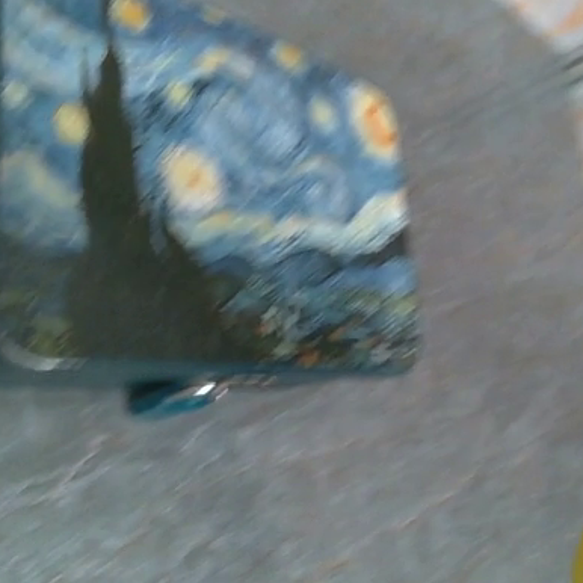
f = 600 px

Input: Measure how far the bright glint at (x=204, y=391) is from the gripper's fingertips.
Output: Around 12.8 centimetres.
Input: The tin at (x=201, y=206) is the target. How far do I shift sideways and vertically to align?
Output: 2.4 centimetres to the left, 2.5 centimetres up.
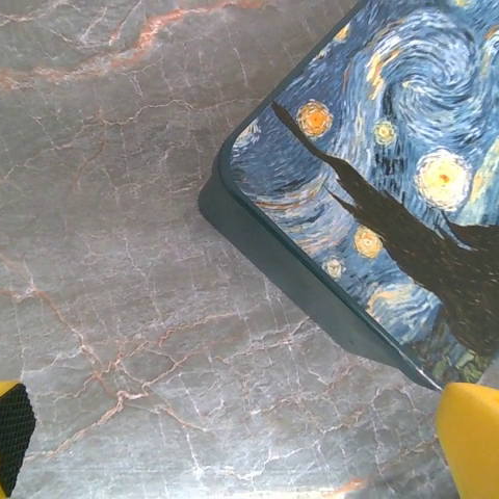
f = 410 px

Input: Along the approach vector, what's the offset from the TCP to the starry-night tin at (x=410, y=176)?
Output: Around 7.8 centimetres.
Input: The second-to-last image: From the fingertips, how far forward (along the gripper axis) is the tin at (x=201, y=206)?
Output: Around 11.7 centimetres.
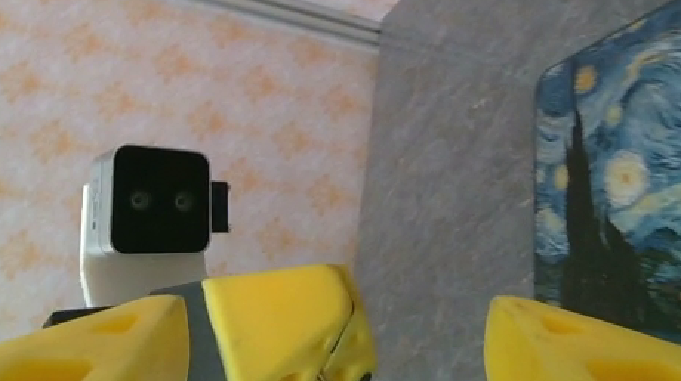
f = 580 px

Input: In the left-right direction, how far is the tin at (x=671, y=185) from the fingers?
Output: 12.3 centimetres to the right.
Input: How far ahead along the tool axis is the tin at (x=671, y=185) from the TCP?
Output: Around 10.8 centimetres.
